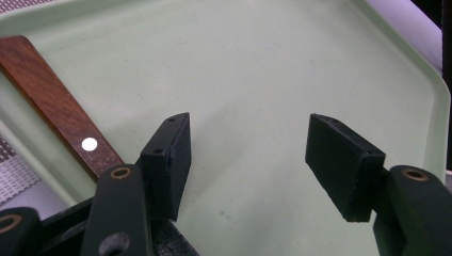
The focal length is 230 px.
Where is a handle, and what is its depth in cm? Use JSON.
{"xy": [59, 107], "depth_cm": 9.9}
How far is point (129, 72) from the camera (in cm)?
13.2
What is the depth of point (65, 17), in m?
0.125
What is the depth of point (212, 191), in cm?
12.3
